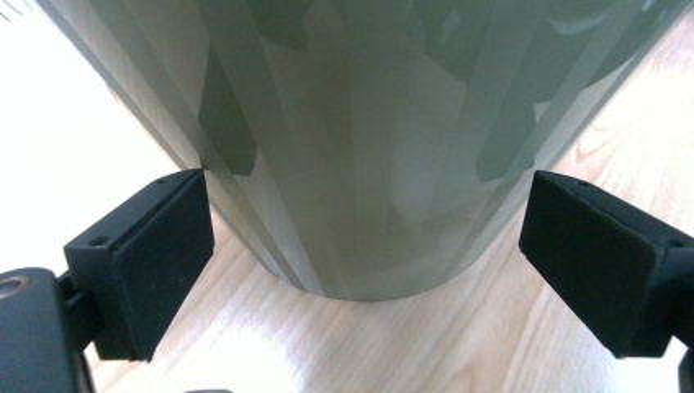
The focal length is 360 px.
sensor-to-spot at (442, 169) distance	9.1 cm
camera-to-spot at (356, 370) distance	14.9 cm
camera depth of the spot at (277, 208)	10.7 cm
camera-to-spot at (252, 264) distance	18.0 cm
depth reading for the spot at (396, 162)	8.6 cm
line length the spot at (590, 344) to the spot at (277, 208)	14.4 cm
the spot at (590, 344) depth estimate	14.9 cm
